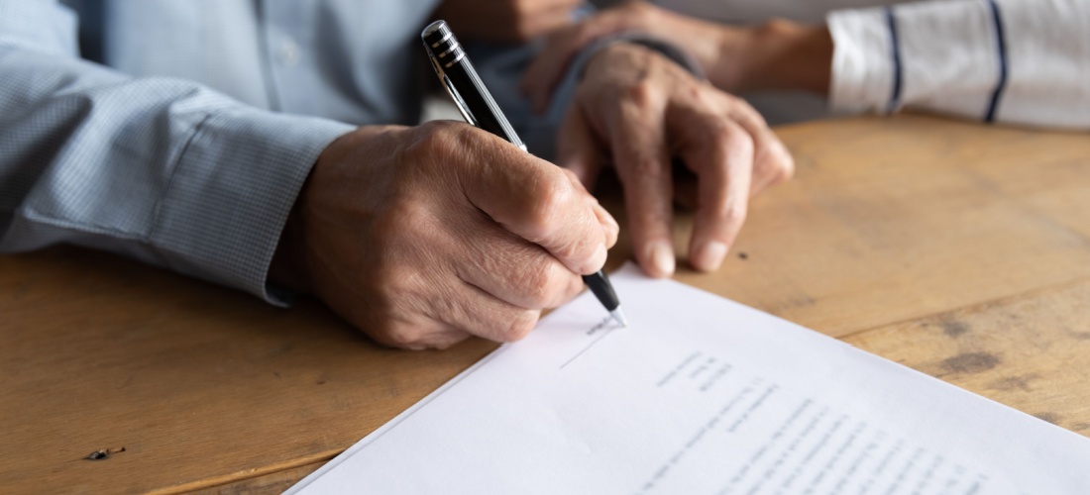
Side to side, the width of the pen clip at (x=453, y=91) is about 0.004m.
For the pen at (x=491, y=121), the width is 0.010m.
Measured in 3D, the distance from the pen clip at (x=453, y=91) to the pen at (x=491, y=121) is 0.018m.
